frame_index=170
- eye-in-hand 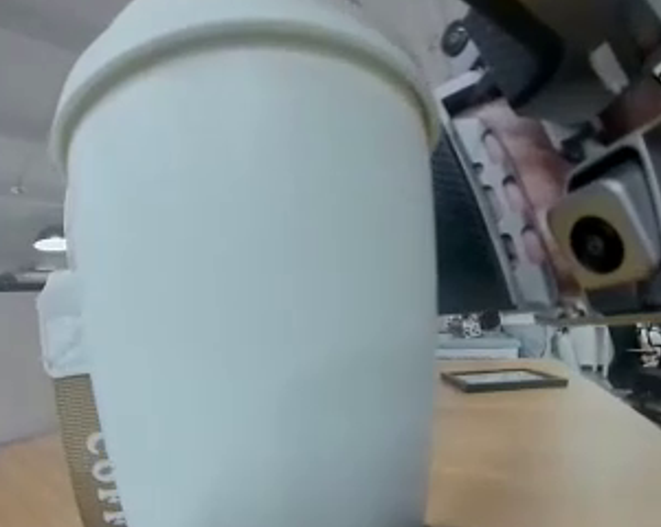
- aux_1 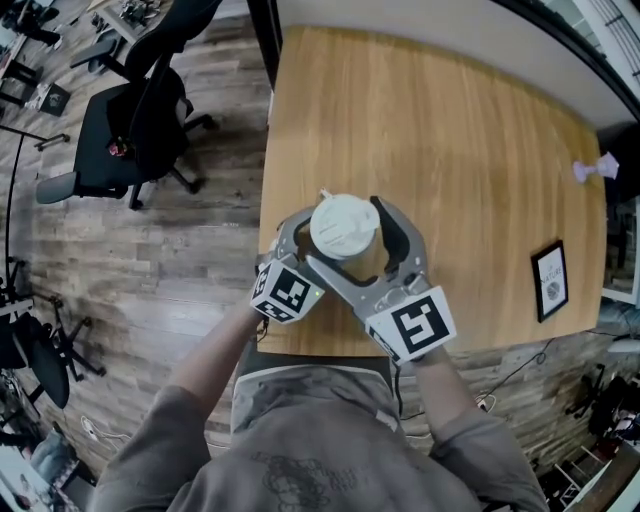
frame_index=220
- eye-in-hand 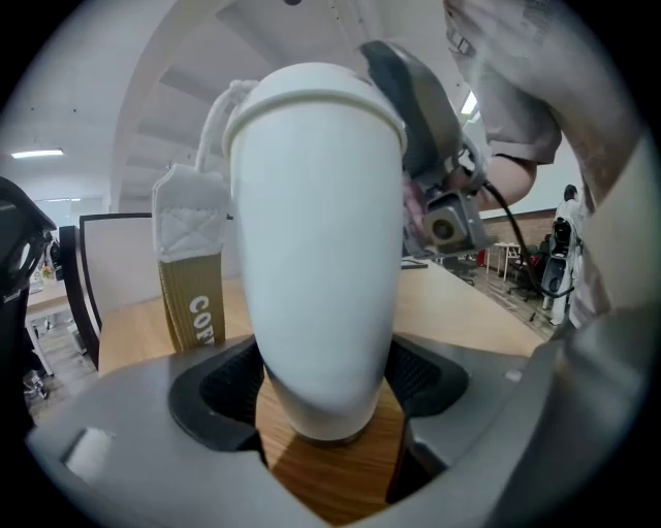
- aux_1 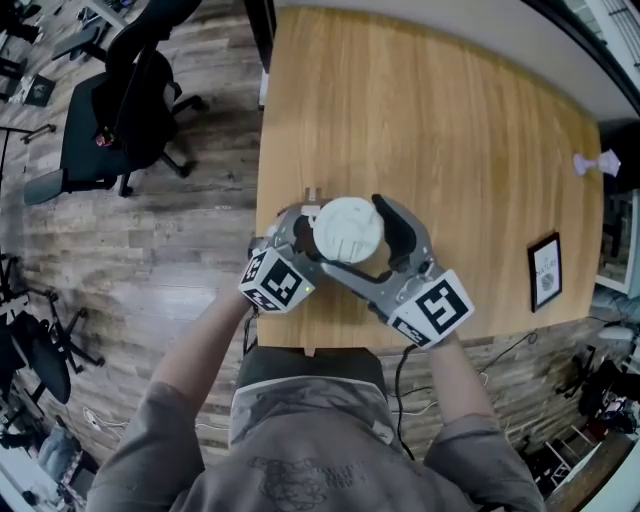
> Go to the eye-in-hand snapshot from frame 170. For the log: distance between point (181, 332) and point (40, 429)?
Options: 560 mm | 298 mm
560 mm
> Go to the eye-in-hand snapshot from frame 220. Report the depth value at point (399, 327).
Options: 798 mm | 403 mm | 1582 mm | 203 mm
203 mm
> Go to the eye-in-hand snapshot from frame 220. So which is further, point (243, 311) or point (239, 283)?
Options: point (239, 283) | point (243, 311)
point (239, 283)
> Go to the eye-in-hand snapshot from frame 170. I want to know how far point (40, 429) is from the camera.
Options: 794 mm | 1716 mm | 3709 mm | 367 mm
367 mm
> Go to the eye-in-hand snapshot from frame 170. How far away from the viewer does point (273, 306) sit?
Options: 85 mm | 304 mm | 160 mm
85 mm
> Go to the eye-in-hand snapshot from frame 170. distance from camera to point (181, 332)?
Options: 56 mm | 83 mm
83 mm
